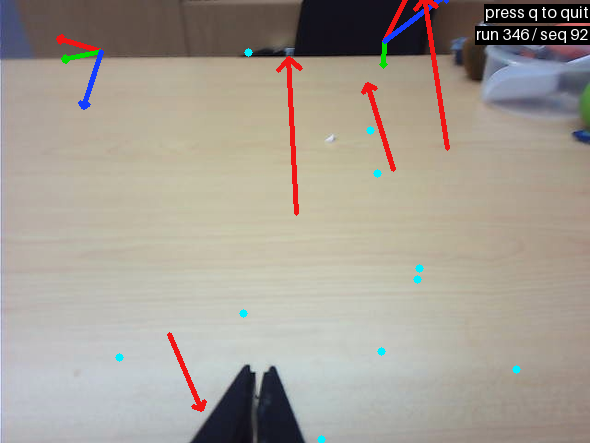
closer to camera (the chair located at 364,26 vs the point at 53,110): The point at 53,110
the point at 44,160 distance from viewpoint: 47 centimetres
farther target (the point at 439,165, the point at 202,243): The point at 439,165
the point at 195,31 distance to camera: 142 centimetres
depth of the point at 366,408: 23 centimetres
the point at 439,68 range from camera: 78 centimetres
